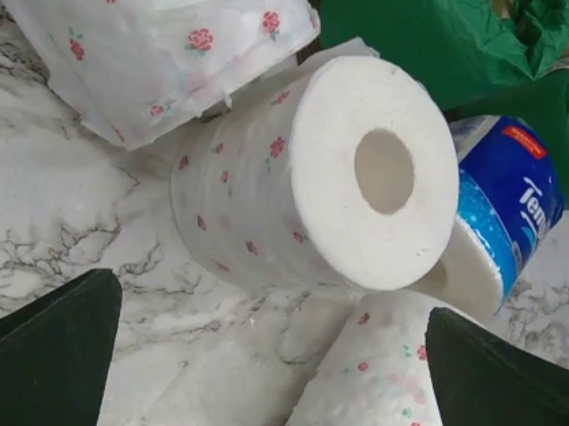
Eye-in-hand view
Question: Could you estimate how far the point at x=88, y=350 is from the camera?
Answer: 5.0 inches

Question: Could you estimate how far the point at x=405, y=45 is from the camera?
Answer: 12.3 inches

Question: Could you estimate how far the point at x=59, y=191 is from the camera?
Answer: 10.7 inches

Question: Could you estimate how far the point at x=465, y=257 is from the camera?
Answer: 12.5 inches

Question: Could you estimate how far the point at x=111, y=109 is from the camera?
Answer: 9.5 inches

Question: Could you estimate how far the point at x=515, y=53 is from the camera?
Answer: 11.8 inches

